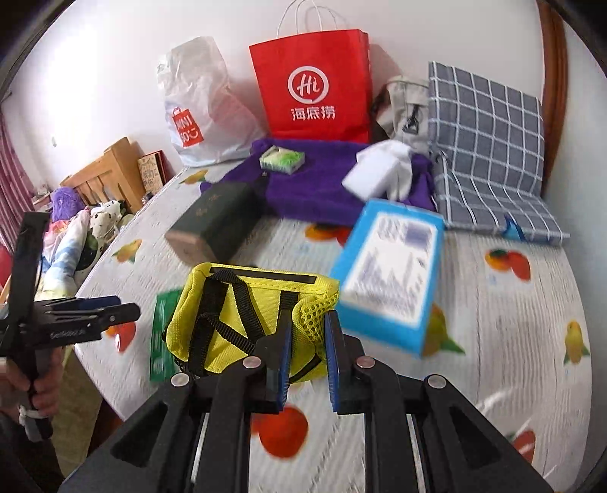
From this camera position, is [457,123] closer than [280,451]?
No

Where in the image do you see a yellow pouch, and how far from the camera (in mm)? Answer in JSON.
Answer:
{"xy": [242, 315], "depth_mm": 119}

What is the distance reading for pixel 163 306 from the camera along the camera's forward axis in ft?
0.844

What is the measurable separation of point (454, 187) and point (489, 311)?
18.9 centimetres

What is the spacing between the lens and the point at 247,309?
0.396 ft

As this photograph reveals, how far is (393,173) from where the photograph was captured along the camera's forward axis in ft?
0.980

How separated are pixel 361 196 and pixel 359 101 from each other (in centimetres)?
23.4

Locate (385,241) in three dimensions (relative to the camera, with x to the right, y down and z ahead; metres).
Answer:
(0.070, -0.015, 0.206)

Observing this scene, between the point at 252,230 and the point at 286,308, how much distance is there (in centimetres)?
23.5

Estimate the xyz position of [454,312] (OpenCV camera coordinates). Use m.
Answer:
(0.154, 0.057, 0.207)

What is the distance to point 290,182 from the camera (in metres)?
0.395

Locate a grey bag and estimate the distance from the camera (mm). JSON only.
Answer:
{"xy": [405, 106], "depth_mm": 364}

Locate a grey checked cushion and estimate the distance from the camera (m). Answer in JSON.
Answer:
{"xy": [489, 152], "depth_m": 0.289}

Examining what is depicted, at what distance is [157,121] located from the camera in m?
0.628

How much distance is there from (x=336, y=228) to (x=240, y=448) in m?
0.287

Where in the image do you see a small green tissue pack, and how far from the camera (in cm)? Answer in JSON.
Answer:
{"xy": [282, 159], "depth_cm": 40.9}

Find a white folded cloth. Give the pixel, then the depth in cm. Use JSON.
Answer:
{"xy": [379, 175], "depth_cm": 29.6}

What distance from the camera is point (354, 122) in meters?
0.413

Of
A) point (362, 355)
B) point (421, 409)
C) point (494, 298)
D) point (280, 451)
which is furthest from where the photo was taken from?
point (494, 298)

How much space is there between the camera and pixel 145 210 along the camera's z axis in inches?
17.55

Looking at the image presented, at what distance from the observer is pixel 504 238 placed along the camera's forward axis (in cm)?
25.6

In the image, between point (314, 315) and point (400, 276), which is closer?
point (314, 315)

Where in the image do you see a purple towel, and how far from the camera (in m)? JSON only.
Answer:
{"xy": [311, 185], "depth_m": 0.381}
